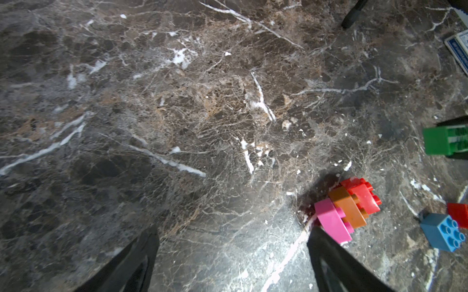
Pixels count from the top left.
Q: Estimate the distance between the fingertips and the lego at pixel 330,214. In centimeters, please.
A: Close to 13.2 cm.
